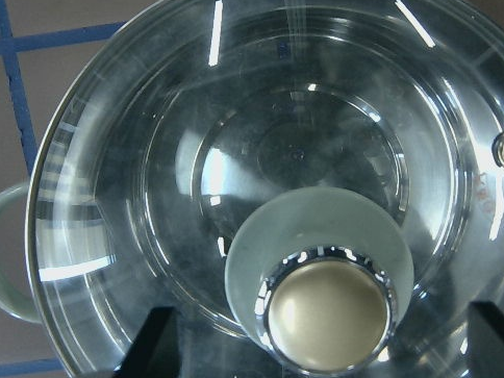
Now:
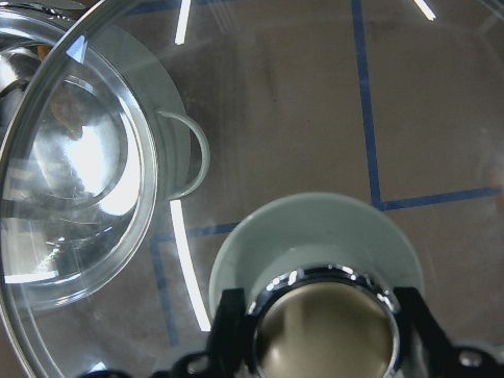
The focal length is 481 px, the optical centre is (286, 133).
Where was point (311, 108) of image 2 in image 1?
out of view
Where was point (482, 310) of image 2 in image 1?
out of view
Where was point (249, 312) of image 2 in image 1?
moved
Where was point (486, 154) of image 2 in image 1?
out of view
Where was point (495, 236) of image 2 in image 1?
out of view
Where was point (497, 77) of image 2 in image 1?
out of view
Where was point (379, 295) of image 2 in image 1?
moved
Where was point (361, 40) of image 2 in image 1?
out of view
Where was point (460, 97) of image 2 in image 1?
out of view
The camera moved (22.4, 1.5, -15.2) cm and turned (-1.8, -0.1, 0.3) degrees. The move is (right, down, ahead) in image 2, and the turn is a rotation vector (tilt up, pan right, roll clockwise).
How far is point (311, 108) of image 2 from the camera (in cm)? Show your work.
In image 1: out of view, so can't triangulate
Depth by eye: about 48.2 cm
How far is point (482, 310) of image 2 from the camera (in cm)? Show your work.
In image 1: out of view, so can't triangulate
Depth by eye: about 44.7 cm
